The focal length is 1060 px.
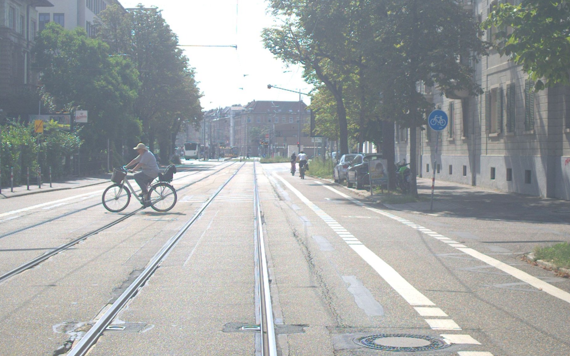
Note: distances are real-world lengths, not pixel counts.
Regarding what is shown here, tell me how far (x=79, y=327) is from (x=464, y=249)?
9.27 metres

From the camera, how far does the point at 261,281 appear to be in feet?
41.2

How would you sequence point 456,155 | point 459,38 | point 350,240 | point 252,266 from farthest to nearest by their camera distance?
point 456,155 → point 459,38 → point 350,240 → point 252,266

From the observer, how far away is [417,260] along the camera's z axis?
50.1 ft

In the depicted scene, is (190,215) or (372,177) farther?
(372,177)

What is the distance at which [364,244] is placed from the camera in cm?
1764

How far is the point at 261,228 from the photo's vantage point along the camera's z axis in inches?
830

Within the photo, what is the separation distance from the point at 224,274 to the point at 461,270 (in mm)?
3135

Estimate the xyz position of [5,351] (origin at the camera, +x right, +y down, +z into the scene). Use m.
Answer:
(-2.14, 1.32, 8.12)

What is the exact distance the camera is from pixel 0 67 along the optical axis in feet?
223

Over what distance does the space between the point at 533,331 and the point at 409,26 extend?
2341cm

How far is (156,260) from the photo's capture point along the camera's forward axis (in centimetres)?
1483

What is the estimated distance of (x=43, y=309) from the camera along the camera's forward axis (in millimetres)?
10228

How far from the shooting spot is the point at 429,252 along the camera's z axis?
16.6m

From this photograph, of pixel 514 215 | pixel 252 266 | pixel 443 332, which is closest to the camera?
pixel 443 332

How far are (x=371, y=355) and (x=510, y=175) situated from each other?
31.6 metres

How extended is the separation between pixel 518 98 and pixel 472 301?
27.7m

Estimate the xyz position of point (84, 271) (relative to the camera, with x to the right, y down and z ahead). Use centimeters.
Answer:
(-252, 117, 1337)

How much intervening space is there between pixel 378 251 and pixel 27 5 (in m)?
62.6

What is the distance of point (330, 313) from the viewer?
33.2 feet

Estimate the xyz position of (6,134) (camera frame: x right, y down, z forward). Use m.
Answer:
(-11.66, -1.81, 44.47)

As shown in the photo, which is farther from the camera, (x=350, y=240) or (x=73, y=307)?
(x=350, y=240)

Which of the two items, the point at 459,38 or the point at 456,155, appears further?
the point at 456,155
